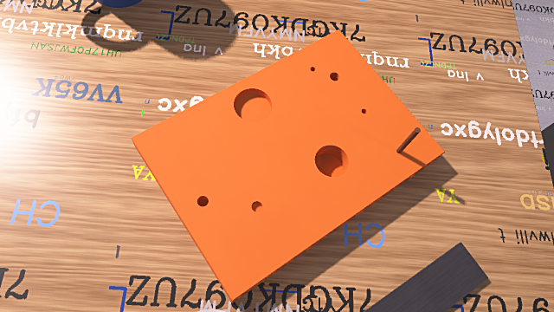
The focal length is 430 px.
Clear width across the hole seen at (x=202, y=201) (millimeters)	9 millimetres
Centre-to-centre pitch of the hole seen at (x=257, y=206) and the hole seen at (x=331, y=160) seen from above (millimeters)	72 millimetres
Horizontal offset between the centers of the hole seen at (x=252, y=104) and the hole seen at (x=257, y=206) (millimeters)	88 millimetres
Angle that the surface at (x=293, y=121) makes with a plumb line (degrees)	90°
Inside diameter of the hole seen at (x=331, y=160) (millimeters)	28 millimetres
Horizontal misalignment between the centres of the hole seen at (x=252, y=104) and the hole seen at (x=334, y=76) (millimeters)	78 millimetres
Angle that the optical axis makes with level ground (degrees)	66°
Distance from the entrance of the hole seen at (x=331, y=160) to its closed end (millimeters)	18 millimetres
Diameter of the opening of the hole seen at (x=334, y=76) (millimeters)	9 millimetres
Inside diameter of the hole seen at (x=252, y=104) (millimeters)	32 millimetres
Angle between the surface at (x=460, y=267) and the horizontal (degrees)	0°
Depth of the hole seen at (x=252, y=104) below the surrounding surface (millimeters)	8 millimetres
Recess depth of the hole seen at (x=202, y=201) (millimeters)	9 millimetres
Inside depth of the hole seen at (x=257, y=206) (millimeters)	4 millimetres
